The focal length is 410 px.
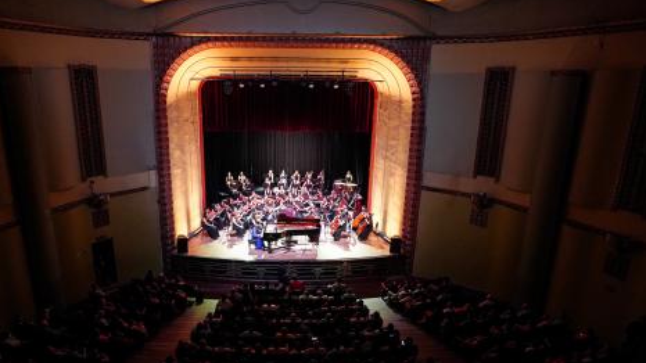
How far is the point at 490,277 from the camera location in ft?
36.6

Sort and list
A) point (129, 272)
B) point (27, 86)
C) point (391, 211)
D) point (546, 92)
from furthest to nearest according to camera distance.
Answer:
point (391, 211)
point (129, 272)
point (546, 92)
point (27, 86)

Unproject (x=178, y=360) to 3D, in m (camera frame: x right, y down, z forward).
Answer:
(-2.54, 3.12, 7.18)

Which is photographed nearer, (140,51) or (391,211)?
(140,51)

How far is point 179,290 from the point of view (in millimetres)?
10104

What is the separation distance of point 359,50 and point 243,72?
356 centimetres

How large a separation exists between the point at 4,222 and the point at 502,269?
444 inches

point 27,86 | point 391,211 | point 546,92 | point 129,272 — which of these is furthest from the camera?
point 391,211

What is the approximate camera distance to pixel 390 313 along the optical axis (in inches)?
415

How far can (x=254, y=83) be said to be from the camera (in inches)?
499

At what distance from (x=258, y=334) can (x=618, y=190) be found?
7.26 m

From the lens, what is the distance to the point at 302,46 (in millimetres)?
10959

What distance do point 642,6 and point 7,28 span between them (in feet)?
39.1

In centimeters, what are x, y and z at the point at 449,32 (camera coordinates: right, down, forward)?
(329, -392, 1097)

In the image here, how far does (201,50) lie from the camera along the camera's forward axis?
10.9 meters

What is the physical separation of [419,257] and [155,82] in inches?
350

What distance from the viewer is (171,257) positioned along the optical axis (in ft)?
38.8

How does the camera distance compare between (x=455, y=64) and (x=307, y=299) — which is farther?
(x=455, y=64)

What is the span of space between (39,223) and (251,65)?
683cm

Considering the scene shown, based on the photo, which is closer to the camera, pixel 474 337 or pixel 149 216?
pixel 474 337

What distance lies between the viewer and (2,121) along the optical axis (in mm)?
7663

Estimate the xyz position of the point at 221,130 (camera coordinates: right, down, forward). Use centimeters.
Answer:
(-342, -170, 1349)

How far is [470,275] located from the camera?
1153cm
